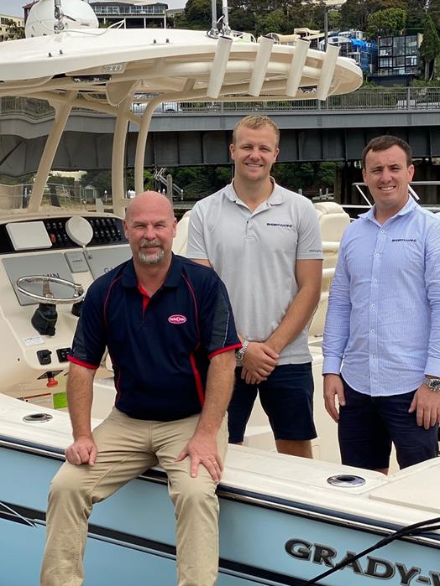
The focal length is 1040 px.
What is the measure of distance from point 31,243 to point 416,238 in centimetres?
255

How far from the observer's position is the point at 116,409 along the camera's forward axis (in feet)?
12.8

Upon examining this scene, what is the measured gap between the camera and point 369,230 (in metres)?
3.98

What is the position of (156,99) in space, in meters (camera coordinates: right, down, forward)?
(-0.38, -1.17, 6.29)

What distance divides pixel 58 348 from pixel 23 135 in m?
1.28

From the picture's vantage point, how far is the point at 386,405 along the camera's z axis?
3.91m

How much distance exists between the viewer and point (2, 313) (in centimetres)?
544

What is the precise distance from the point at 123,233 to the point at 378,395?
263 cm

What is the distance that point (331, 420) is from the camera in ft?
18.9

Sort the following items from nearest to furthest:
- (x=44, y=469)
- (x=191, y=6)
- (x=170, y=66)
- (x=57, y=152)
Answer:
(x=44, y=469)
(x=170, y=66)
(x=57, y=152)
(x=191, y=6)

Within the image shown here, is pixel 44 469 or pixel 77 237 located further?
pixel 77 237

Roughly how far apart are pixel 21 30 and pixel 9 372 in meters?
2.41

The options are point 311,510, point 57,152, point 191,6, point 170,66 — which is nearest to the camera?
point 311,510

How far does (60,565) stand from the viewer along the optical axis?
3.67 m

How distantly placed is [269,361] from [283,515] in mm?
638

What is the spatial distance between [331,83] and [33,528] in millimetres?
2902

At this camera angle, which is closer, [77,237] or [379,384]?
[379,384]

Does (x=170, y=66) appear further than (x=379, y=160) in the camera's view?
Yes

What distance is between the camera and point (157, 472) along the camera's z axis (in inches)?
155

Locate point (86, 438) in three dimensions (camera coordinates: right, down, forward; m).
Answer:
(-0.48, 0.53, 3.76)

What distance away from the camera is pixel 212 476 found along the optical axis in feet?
12.0

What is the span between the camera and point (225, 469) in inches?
154

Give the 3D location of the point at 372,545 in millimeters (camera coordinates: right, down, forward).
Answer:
(510, 846, 3460)
